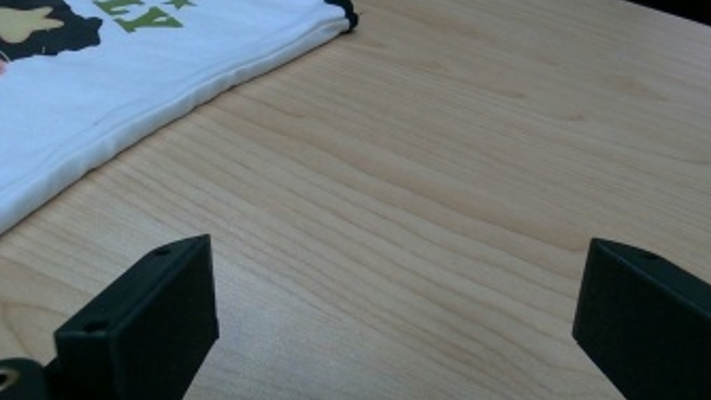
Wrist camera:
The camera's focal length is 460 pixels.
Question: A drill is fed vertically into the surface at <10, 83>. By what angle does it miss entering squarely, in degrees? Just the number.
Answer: 1

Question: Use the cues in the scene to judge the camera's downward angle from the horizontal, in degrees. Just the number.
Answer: 42

